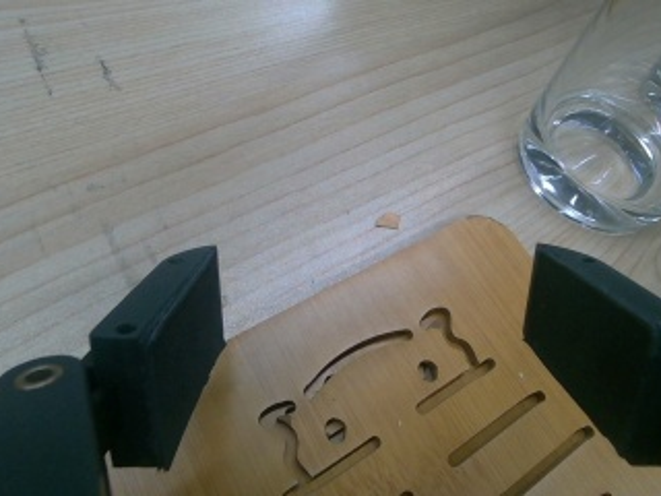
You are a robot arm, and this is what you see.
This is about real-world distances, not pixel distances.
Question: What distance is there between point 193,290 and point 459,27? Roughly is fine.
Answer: approximately 19 cm

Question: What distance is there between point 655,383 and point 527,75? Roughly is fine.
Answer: approximately 18 cm

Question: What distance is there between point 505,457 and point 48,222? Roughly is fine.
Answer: approximately 15 cm

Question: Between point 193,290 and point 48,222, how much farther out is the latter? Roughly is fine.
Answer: approximately 6 cm

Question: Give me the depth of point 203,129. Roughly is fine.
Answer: approximately 16 cm

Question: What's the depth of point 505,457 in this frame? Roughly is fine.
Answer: approximately 12 cm

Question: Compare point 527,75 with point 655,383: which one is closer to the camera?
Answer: point 655,383

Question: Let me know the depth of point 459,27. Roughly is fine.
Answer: approximately 21 cm

